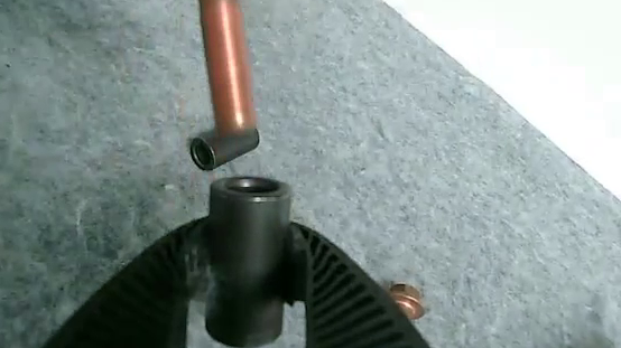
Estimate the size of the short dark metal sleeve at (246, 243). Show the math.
Actual span: about 4.0 cm
Opposite edges: (242, 347), (249, 177)
Span in the image = sqrt((249 - 242)^2 + (347 - 177)^2) = 170 px
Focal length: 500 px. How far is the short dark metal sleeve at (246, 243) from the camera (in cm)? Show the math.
Distance = focal length * actual span / span in the image = 500 * 4.0 / 170 = 11.8 cm
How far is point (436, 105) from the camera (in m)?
0.39
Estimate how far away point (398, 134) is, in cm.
33.9
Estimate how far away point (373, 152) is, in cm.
31.4
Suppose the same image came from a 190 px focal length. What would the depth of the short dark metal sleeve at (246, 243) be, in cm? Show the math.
Distance = focal length * actual span / span in the image = 190 * 4.0 / 170 = 4.5 cm
